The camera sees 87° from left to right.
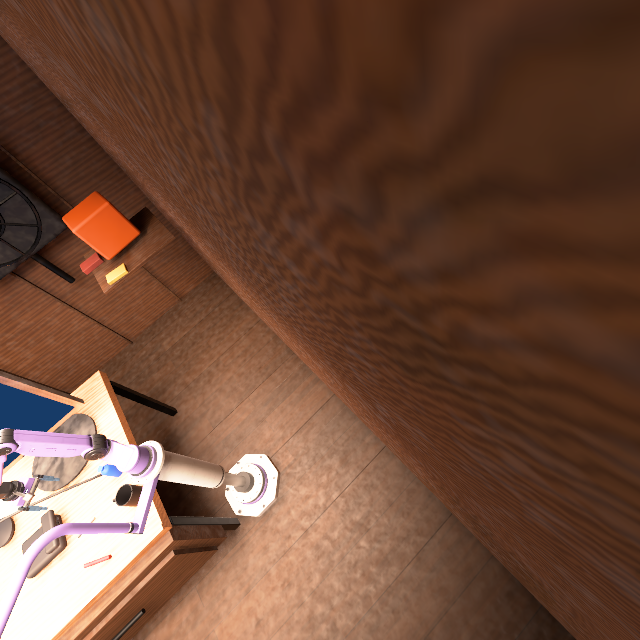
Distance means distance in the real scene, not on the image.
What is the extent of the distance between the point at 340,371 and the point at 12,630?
6.314 ft

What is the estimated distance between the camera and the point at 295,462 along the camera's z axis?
7.106ft

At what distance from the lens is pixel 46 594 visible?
1.468 metres

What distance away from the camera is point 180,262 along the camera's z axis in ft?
10.072

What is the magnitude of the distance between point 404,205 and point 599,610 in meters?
0.656

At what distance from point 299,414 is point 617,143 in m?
2.370

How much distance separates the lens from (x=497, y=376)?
0.581 feet

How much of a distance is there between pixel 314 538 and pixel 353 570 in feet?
0.860

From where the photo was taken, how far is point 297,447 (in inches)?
87.05

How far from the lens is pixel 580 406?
13.8 centimetres

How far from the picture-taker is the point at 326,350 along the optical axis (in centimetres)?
72.1

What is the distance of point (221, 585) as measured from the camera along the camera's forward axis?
76.42 inches

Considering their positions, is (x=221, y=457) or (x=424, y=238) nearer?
(x=424, y=238)

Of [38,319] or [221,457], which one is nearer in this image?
[221,457]

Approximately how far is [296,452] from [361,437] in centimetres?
44.3

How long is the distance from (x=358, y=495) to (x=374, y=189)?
6.986 feet

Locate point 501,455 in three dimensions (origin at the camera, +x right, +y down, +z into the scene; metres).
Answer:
(0.151, 0.113, 0.279)

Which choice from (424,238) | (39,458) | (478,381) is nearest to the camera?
(424,238)

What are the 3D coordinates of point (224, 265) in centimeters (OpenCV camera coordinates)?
(-37.7, -21.5, 131.9)

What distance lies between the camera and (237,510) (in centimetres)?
208.0

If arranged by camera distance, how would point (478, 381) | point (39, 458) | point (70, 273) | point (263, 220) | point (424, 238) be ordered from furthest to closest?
point (70, 273) > point (39, 458) > point (263, 220) > point (478, 381) > point (424, 238)

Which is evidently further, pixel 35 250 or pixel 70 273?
pixel 70 273

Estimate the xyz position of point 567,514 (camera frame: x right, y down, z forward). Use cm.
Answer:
(19.0, 15.0, 25.7)
